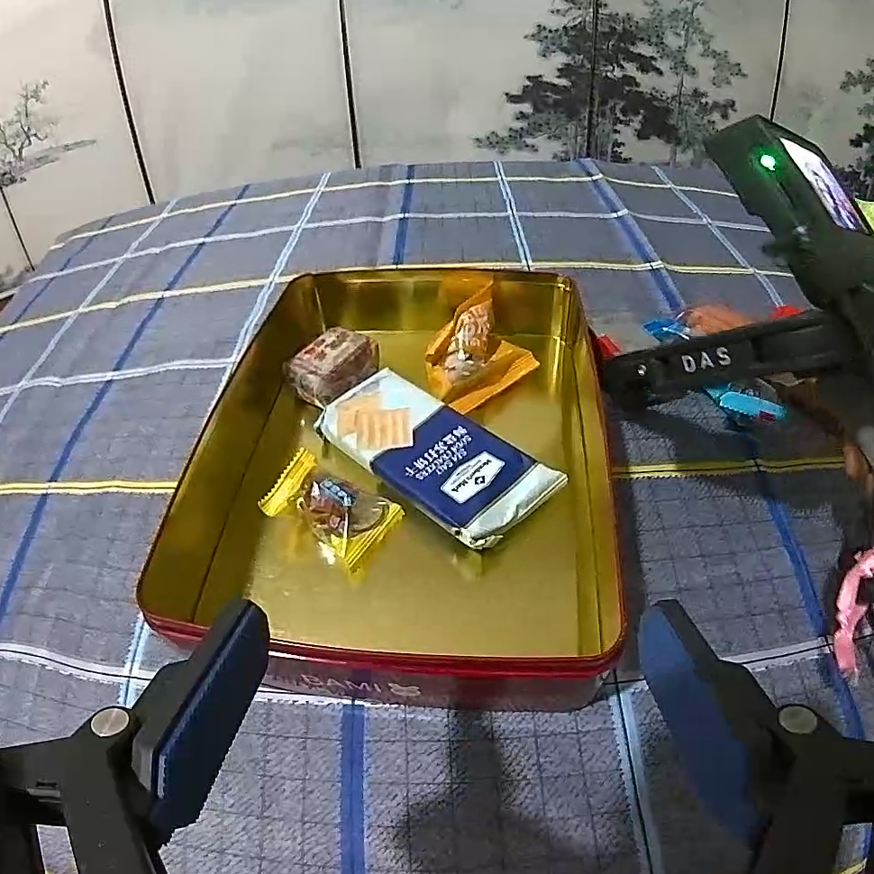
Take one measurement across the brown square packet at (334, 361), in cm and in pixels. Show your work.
Physical span ≈ 5.3 cm
Endpoints: (294, 388), (370, 339)
Span in the image = sqrt((370 - 294)^2 + (388 - 339)^2) = 90 px
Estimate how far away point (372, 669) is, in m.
0.168
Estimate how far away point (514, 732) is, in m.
0.190
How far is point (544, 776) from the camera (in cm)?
17.7
